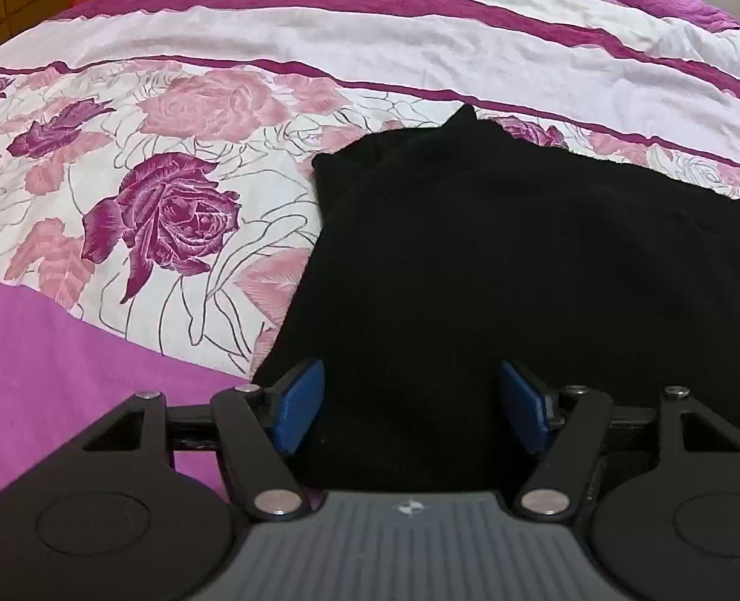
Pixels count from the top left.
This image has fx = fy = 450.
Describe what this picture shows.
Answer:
A gripper with blue-padded fingers is positioned over a piece of black cloth lying on a bedspread with pink and purple flowers.
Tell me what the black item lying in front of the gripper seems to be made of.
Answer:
It seems to be made of soft fabric.
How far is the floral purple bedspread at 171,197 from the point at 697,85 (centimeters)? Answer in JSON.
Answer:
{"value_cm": 57.4}
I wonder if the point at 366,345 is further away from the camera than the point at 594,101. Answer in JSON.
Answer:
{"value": false}
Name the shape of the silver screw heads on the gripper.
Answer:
Round, like discs.
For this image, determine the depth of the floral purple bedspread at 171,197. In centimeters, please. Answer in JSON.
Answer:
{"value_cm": 22.0}
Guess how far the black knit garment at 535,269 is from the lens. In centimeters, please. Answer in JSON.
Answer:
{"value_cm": 17.7}
